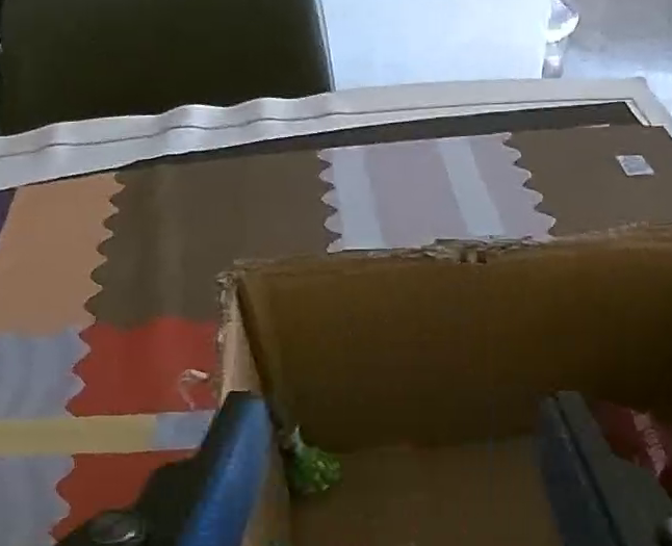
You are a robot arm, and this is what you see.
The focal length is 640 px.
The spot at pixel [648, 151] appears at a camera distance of 49.7 cm.
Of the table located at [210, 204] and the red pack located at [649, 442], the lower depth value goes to the red pack.
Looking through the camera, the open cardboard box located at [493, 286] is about 23.1 cm away.
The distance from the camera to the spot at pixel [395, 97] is 56.6 cm.
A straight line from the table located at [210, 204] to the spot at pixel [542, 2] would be 111.3 cm long.
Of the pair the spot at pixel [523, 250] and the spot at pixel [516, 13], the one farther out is the spot at pixel [516, 13].
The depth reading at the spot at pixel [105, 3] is 61.2 cm.
